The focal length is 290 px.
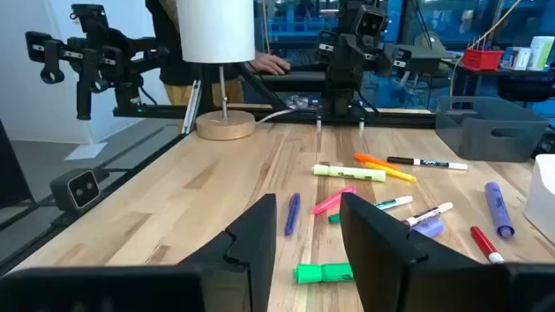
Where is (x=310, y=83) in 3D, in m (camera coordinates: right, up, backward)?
(0.119, 0.262, -1.028)

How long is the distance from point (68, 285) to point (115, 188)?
486 mm

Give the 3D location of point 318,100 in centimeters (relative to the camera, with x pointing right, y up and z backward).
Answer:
(12.6, 17.3, -88.3)

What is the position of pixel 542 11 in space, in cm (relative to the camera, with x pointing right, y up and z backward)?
(253.7, 138.3, -266.2)

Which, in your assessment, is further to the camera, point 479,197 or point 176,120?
point 176,120

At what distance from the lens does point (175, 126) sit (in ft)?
2.52

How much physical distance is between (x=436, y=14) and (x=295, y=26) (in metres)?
1.51

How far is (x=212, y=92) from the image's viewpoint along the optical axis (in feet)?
2.51

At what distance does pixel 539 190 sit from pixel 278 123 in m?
0.54

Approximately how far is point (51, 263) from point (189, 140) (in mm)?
373

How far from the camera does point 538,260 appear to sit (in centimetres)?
30.5

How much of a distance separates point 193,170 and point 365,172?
0.986 ft

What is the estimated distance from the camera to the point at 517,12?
272.4cm

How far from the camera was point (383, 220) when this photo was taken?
7.9cm

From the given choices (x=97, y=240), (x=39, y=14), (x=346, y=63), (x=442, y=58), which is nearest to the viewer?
(x=97, y=240)

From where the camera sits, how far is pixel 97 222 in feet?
1.25

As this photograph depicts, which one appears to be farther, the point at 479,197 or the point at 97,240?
the point at 479,197

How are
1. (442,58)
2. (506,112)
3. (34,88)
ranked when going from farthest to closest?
1. (34,88)
2. (442,58)
3. (506,112)

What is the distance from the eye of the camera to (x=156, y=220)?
1.261 feet

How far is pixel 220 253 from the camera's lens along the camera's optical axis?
0.06 meters

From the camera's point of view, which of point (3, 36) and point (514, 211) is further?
point (3, 36)

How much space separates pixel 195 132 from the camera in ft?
2.30

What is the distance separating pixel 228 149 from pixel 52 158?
2.49m
